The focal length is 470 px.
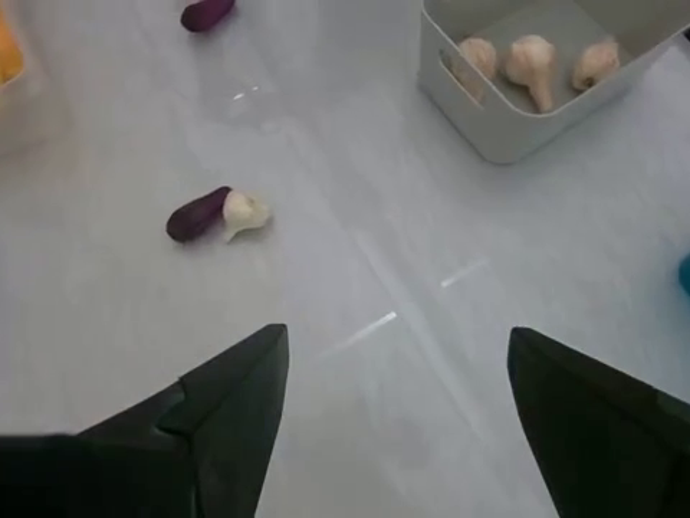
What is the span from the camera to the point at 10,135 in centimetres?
38.8

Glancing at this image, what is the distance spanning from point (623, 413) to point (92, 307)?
1.216 ft

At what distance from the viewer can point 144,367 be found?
0.34 m

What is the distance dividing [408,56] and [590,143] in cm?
17.8

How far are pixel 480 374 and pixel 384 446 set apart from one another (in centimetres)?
8.6

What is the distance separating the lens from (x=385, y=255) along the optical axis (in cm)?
36.6

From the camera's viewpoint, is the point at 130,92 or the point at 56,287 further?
the point at 130,92

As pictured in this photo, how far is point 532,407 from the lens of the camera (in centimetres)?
9.3

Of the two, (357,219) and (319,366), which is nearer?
(319,366)

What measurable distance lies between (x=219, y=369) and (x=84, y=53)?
0.47m

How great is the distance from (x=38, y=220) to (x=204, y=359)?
0.599 ft

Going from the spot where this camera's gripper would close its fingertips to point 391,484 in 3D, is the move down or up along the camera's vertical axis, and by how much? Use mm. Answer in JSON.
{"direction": "down", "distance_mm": 134}

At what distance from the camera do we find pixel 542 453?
8.9 centimetres

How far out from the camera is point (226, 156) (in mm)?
396

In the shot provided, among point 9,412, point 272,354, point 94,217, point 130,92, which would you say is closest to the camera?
point 272,354

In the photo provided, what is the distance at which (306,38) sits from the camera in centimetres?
43.5

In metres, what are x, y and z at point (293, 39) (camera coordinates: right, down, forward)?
(-0.047, -0.204, 0.435)

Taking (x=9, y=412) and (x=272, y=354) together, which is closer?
(x=272, y=354)

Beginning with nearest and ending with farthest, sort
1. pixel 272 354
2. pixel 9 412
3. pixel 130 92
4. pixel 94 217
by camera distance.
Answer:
pixel 272 354 → pixel 9 412 → pixel 94 217 → pixel 130 92

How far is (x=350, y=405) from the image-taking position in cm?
33.0

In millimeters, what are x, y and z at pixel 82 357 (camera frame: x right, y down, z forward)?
(-192, 72, 344)

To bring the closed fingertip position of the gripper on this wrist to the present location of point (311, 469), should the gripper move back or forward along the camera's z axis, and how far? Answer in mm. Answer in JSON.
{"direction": "forward", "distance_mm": 208}

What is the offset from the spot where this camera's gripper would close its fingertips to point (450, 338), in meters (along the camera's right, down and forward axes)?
(0.065, 0.040, 0.235)

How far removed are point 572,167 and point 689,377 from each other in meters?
0.18

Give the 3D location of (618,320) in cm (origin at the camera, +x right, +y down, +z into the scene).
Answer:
(20.8, 4.6, 34.6)

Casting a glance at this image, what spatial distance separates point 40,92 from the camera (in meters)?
0.38

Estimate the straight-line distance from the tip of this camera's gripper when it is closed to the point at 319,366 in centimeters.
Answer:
24.0
